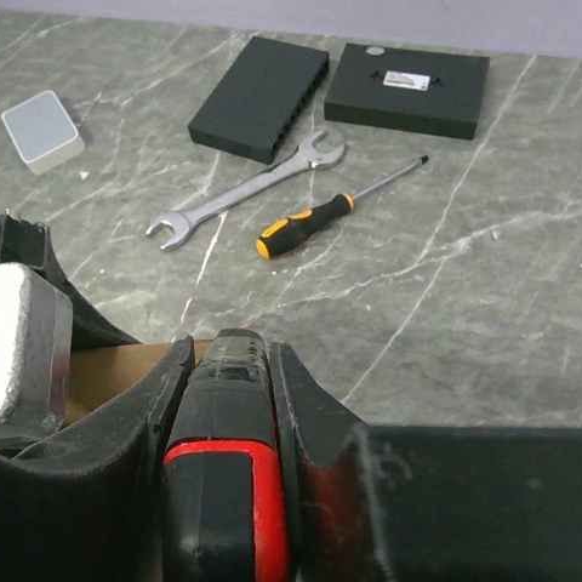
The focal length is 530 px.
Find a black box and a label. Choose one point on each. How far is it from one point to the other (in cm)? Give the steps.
Black box: pixel (450, 112), depth ≈ 53.3 cm
Label: pixel (403, 80), depth ≈ 56.2 cm
Offset in the image plane ≈ 5.9 cm
Depth offset = 56.2 − 53.3 = 2.9 cm
Straight-line distance = √(offset in the image plane² + depth offset²) = √(5.9² + 2.9²) = 6.6 cm
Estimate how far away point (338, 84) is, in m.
0.572
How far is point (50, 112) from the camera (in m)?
0.621
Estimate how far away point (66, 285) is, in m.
0.238
